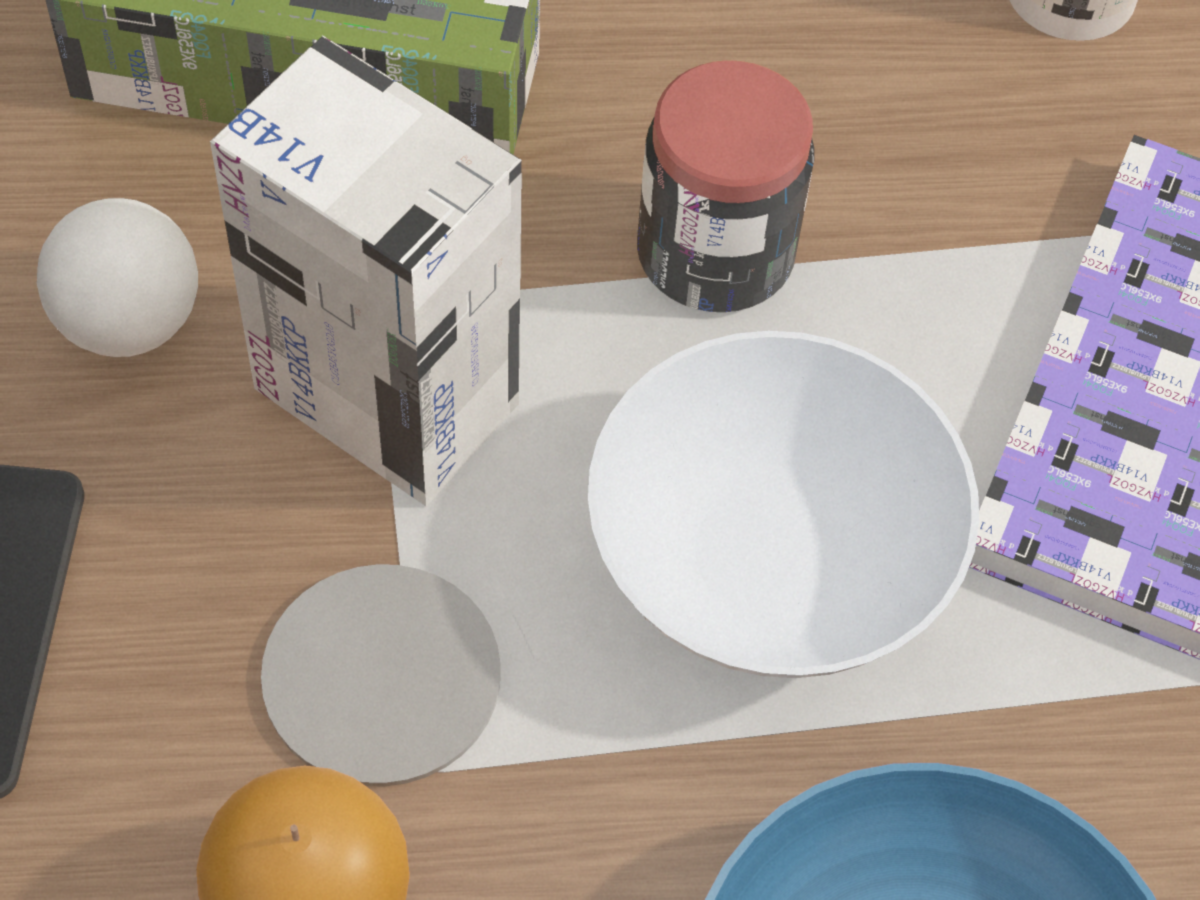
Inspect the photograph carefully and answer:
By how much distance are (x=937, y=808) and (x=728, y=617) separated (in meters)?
0.119

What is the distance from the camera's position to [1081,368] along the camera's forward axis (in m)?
0.979

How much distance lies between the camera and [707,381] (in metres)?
0.951

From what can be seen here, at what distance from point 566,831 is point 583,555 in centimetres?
12.0

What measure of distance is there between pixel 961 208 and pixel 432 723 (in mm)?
347

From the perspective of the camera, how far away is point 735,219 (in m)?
0.945

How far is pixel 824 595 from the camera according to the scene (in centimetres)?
94.0

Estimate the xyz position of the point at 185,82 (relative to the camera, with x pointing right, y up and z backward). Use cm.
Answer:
(-18.6, 16.5, -103.3)

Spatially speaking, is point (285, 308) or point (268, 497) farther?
point (268, 497)

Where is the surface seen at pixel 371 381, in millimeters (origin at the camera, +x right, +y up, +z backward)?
(-89, 27, -899)

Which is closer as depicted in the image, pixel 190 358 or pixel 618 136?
pixel 190 358

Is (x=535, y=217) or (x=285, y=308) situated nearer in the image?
(x=285, y=308)

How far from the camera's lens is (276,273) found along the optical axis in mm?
881

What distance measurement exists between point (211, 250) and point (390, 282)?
0.722ft

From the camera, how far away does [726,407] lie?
96.0cm

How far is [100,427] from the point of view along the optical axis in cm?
97.2

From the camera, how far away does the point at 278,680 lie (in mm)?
912
